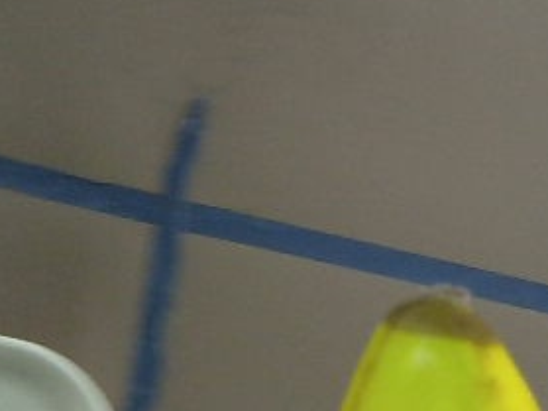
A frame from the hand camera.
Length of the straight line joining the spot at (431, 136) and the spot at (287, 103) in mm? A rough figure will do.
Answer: 40
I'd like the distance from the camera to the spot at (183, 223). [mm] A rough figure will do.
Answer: 244
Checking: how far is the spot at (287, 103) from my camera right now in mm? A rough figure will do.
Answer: 245
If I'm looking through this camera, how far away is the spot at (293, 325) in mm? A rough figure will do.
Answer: 240
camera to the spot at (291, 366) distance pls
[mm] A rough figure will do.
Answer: 238
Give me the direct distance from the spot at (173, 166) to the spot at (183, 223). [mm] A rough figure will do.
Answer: 15
